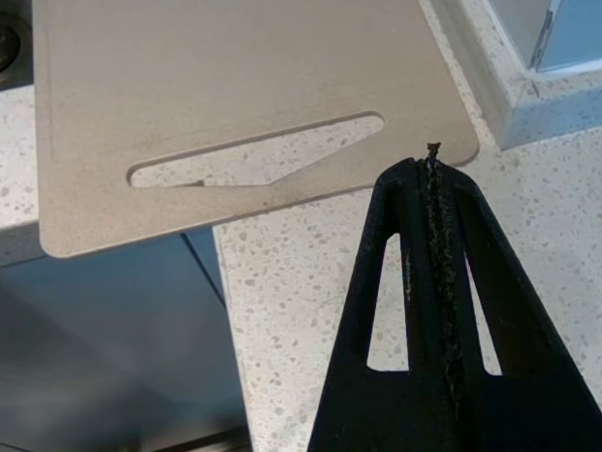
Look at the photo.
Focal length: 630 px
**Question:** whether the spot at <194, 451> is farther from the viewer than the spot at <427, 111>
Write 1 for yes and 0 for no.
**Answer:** 1

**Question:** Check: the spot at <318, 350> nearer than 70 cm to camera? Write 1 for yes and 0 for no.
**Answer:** 1

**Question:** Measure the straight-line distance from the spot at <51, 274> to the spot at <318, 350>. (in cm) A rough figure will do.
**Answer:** 19 cm

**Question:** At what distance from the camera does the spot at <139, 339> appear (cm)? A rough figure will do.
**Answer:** 51 cm

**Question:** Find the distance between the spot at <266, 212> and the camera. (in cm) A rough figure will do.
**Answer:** 34 cm

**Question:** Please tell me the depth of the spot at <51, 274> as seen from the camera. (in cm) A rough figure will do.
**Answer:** 41 cm

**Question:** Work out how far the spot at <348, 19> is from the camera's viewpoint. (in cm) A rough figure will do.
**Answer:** 39 cm

